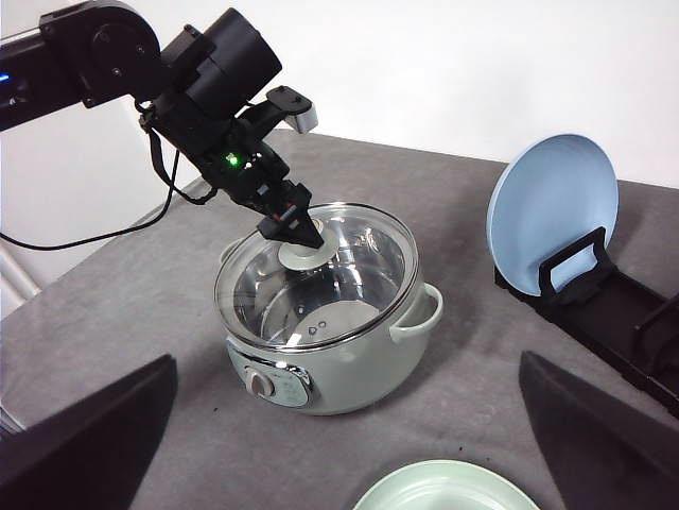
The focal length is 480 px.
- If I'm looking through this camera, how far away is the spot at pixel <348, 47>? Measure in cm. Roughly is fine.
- 92 cm
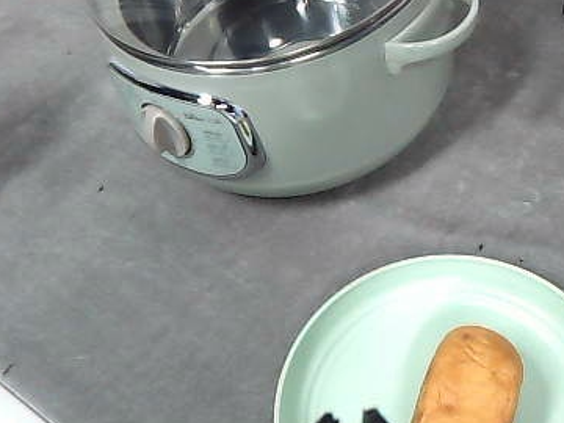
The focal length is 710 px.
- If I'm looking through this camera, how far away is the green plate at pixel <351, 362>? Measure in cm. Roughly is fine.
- 43 cm
